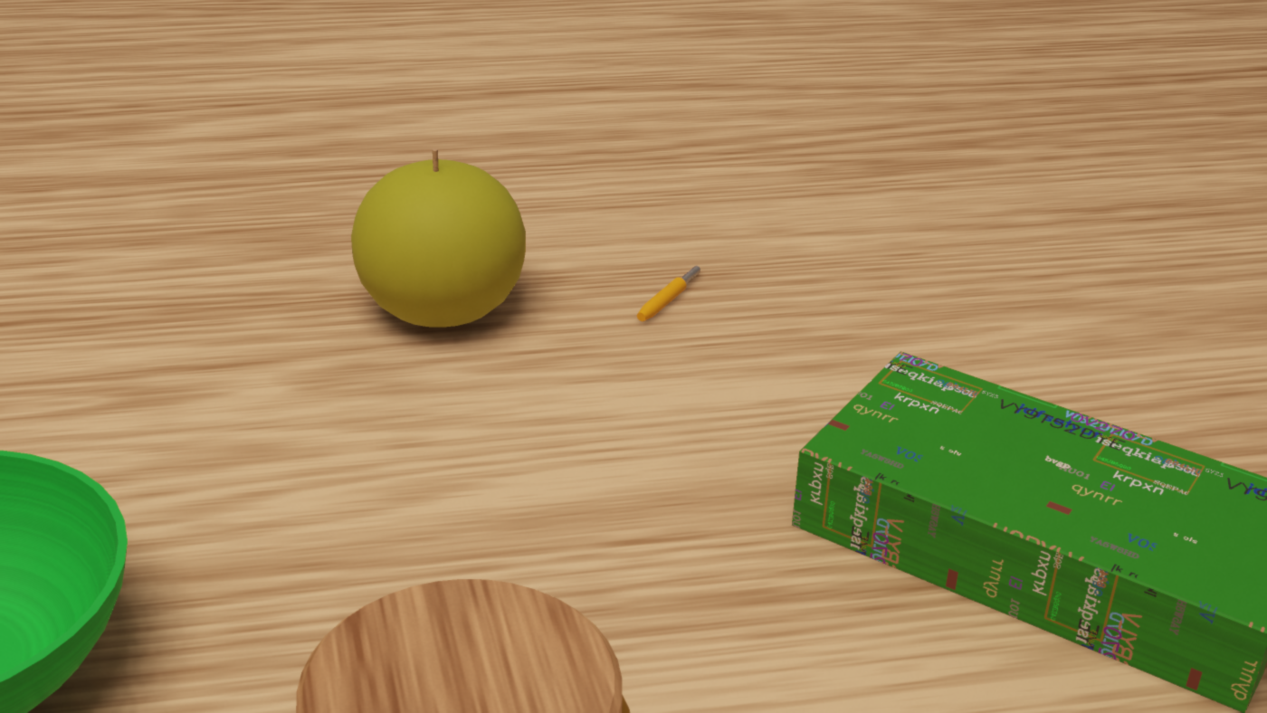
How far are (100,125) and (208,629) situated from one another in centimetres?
45.2

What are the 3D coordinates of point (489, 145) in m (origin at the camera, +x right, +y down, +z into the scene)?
(-0.083, -0.121, 0.893)

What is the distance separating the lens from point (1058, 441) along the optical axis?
59.3cm

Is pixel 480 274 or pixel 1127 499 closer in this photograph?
pixel 1127 499

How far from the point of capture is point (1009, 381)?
2.282 ft

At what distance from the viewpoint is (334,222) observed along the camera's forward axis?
31.80 inches

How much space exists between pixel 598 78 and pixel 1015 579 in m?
0.522

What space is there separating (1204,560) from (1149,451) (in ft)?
0.209

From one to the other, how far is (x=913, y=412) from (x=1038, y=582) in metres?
0.089

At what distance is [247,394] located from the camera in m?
0.671

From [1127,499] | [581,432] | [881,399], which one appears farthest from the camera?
[581,432]

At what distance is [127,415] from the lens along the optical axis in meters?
0.655

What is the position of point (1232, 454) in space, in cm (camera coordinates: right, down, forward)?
(25.0, 4.1, 65.2)

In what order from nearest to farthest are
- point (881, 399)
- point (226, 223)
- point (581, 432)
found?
1. point (881, 399)
2. point (581, 432)
3. point (226, 223)

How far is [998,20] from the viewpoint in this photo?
3.575 ft

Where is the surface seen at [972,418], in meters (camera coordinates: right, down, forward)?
(0.131, 0.024, 0.604)

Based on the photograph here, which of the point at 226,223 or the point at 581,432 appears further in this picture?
the point at 226,223

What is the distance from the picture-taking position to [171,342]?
705 millimetres

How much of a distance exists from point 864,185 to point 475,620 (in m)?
0.512

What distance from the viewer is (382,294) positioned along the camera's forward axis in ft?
2.274

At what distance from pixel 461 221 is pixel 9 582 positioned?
23.8 centimetres

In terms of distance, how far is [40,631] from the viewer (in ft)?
1.760
